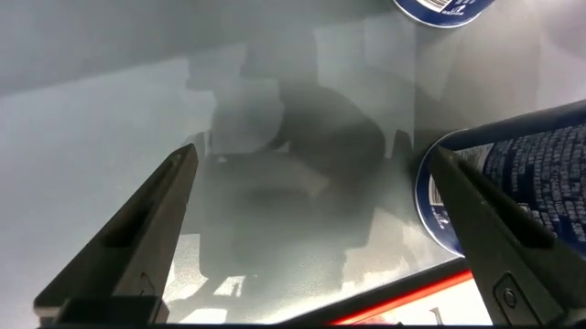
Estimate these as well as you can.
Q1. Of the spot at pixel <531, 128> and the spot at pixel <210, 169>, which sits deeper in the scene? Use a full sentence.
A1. Between the spot at pixel <531, 128> and the spot at pixel <210, 169>, the greater distance from the camera belongs to the spot at pixel <210, 169>.

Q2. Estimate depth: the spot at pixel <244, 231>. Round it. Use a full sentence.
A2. The range from the camera to the spot at pixel <244, 231> is 5 inches.

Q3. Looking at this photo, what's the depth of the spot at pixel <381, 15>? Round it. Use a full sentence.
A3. The depth of the spot at pixel <381, 15> is 6 inches.

